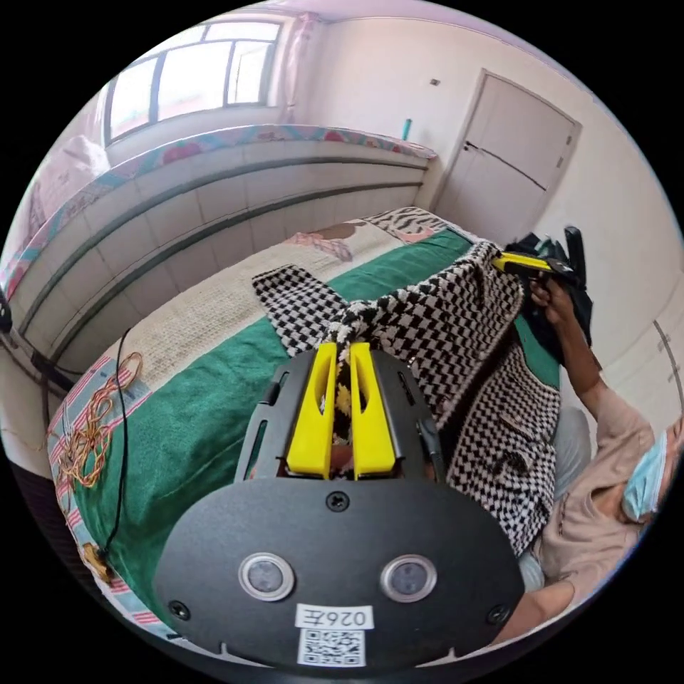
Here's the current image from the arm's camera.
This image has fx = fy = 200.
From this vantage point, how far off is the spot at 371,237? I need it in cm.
70.5 cm, roughly.

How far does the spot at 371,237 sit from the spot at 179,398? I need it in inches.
Roughly 30.7 in in a straight line.

